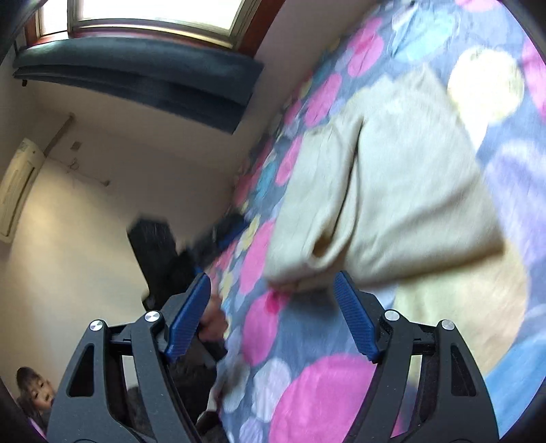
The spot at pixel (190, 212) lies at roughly one hundred thirty-three centimetres from the camera.
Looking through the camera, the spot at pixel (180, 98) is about sixty-nine centimetres away.
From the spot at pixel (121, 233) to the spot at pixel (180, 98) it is ninety-five centimetres.
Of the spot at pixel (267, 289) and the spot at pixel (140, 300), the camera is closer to the spot at pixel (267, 289).
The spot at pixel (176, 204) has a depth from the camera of one hundred thirty centimetres.
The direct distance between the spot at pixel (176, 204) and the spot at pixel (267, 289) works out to one hundred nineteen centimetres.
